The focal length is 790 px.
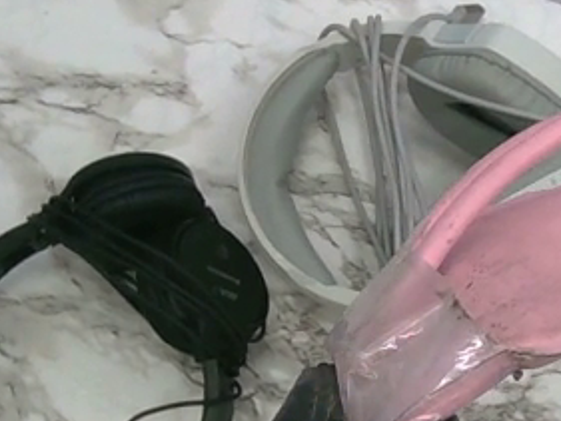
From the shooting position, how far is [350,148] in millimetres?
493

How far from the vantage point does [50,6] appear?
0.528 m

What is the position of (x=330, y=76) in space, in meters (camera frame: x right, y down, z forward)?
(0.031, -0.078, 0.475)

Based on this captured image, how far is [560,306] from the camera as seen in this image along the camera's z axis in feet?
0.367

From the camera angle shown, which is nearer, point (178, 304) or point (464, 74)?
point (178, 304)

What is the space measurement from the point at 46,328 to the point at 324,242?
159 mm

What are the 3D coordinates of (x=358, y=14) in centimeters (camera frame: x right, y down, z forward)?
(5.3, -13.0, 53.5)

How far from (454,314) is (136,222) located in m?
0.297

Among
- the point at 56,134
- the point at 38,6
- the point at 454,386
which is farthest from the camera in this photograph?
the point at 38,6

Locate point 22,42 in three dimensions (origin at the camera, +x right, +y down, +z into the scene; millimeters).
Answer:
(-152, -100, 516)

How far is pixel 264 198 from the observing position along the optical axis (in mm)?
434

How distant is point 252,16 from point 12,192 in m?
0.185

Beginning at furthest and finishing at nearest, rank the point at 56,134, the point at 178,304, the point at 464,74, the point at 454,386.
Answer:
1. the point at 56,134
2. the point at 464,74
3. the point at 178,304
4. the point at 454,386

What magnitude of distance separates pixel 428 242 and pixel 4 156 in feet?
1.307

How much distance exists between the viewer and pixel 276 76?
449 mm

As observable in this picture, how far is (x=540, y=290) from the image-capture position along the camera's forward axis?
0.379 ft

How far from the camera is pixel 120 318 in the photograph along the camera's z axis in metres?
0.444

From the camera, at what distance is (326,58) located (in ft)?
1.522

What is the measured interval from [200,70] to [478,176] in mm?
393

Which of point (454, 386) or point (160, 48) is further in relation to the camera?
point (160, 48)

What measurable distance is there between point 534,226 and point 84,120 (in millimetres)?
403

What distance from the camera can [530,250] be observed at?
0.403 feet
